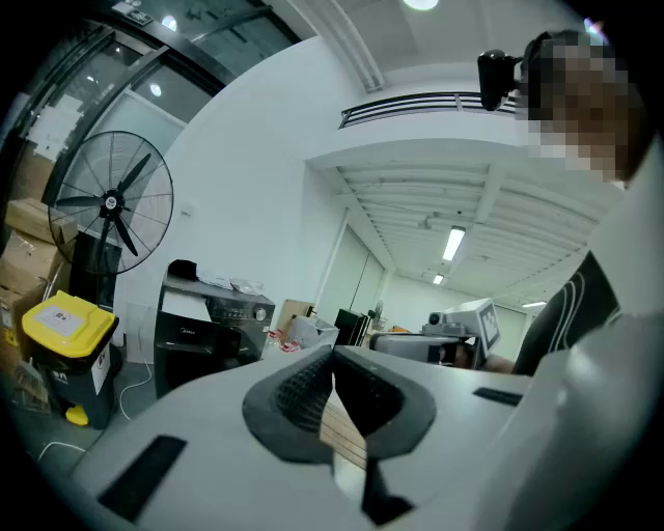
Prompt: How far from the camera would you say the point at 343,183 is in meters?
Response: 2.30m

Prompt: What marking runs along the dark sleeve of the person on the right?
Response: White stripes

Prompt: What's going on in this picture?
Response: A wide-angle view from behind a black gripper shows a white table in a bright indoor space, with a person at the right and a fan, a yellow-lidded bin and a black machine at the left.

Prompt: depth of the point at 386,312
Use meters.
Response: 4.81m

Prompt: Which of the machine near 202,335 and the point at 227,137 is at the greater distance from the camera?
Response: the point at 227,137

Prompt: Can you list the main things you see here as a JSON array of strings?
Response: ["standing fan", "black bin with a yellow lid", "cardboard boxes", "black front-loading machine", "white table", "black gripper fingers", "person", "ceiling lights", "railing"]

